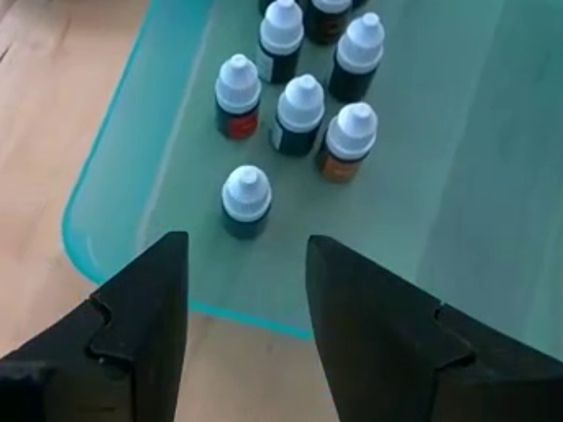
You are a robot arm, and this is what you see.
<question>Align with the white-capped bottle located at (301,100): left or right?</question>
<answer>The white-capped bottle located at (301,100)? right.</answer>
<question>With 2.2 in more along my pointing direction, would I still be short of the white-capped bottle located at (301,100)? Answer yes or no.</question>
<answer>Yes</answer>
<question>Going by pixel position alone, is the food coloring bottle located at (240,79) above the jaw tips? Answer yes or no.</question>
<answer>Yes.</answer>
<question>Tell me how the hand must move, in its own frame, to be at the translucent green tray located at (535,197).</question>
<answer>You'd move 0.127 m right, 0.032 m down and 0.109 m forward.</answer>
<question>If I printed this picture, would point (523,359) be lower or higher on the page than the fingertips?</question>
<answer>Point (523,359) is lower in the picture.</answer>
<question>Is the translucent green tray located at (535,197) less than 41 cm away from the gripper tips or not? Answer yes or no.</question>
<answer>Yes</answer>
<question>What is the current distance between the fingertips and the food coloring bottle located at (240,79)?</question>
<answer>Distance is 0.107 m.</answer>
